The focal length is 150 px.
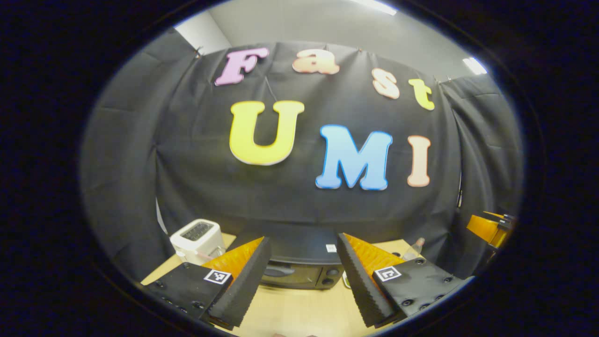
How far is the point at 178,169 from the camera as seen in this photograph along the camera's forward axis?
664 mm

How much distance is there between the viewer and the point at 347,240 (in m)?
0.125

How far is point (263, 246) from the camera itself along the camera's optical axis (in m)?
0.122

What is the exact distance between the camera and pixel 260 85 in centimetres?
65.1

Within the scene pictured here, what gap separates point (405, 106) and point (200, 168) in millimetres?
1227

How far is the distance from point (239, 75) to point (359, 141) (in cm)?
79.2

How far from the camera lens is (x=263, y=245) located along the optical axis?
0.123 meters

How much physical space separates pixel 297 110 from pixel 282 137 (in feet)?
0.546

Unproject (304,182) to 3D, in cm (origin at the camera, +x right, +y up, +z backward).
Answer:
(2.1, -5.9, -68.9)

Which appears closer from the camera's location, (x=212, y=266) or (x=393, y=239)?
(x=212, y=266)

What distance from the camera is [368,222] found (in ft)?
2.298

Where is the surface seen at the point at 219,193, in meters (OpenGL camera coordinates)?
(-0.422, -0.133, -0.695)

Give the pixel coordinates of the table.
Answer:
(299, 313)

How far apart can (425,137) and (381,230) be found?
2.246ft

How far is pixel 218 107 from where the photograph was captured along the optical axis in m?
0.654

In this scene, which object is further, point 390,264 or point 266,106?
point 266,106

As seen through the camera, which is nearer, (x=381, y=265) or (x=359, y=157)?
(x=381, y=265)

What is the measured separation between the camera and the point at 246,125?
0.658m
